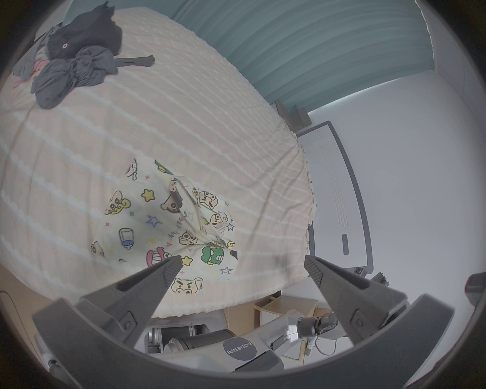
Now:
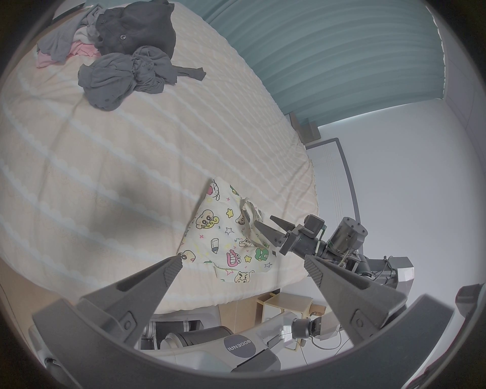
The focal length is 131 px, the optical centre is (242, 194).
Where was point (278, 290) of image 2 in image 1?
[278, 293]
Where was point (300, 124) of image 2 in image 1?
[288, 112]
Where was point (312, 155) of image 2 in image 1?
[303, 142]
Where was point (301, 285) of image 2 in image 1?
[302, 287]
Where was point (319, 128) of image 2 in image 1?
[309, 113]
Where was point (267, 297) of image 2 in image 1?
[265, 302]
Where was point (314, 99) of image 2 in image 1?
[299, 83]
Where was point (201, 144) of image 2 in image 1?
[135, 124]
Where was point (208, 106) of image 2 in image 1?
[154, 87]
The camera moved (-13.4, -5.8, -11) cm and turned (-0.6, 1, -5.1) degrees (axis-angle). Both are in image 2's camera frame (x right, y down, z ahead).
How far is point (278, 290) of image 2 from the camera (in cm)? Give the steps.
Same point in image 1: (278, 293)
Lens distortion: too large to triangulate
Depth by eye: about 117.0 cm
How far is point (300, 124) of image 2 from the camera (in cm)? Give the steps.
Same point in image 1: (288, 112)
Lens distortion: too large to triangulate
Depth by eye: about 163.6 cm
